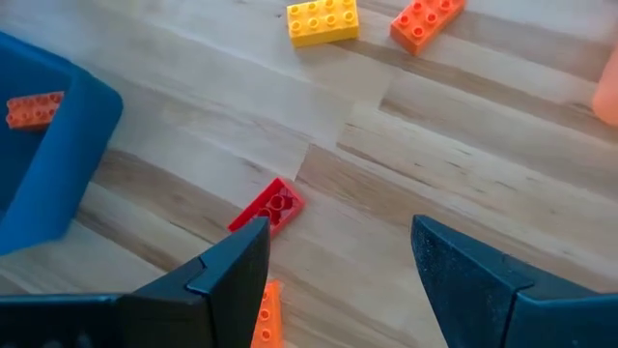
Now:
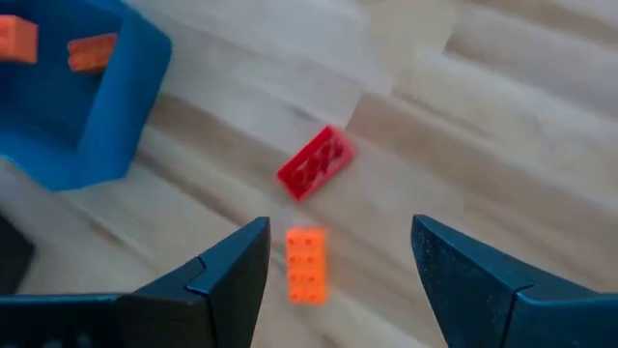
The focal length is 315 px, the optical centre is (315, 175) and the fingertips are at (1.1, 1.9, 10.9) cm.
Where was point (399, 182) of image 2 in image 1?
[348, 230]
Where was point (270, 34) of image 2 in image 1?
[221, 93]
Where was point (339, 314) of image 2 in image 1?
out of view
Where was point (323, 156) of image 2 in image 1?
[275, 207]
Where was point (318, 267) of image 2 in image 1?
[273, 321]
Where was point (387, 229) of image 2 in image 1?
[341, 278]
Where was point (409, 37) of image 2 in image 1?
[349, 96]
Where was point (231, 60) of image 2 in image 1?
[182, 118]
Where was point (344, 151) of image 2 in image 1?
[295, 203]
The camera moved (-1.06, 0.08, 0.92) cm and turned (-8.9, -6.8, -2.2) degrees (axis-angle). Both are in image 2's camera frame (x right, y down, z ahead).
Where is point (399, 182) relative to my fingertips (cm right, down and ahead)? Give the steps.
Match in image 1: (348, 230)
Lens distortion: small
Corrected for the turn = (348, 230) rotated by (8.9, 6.8, 2.2) degrees = (384, 183)
Shift in x = 384 - 399 = -15 px
Pixels from centre = 384 - 315 = 69 px
Depth = (focal length * move right - pixels from centre * move ahead) / shift = (315 * (-1.06) - 69 * 0.92) / (-15) = (-333.9 - 63.48) / (-15) = -397.38 / (-15) = 26.5 cm
Right of the camera = (x - centre x) * depth / focal length = (399 - 315) * 26.5 / 315 = 7.1 cm
Down from the camera = (y - centre y) * depth / focal length = (182 - 175) * 26.5 / 315 = 0.6 cm
From the fingertips = (right, down, depth) - fingertips = (7.1, 0.6, 26.5) - (1.1, 1.9, 10.9) = (6.0, -1.3, 15.6) cm
Between the fingers? no
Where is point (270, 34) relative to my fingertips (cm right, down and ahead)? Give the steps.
Match in image 1: (221, 93)
Lens distortion: small
Corrected for the turn = (221, 93) rotated by (8.9, 6.8, 2.2) degrees = (261, 38)
Shift in x = 261 - 270 = -9 px, too small to triangulate
Depth ≈ 29.8 cm
Right of the camera = (x - centre x) * depth / focal length = (270 - 315) * 29.8 / 315 = -4.3 cm
Down from the camera = (y - centre y) * depth / focal length = (34 - 175) * 29.8 / 315 = -13.3 cm
From the fingertips = (right, down, depth) - fingertips = (-4.3, -13.3, 29.8) - (1.1, 1.9, 10.9) = (-5.4, -15.2, 18.9) cm
Between the fingers? no
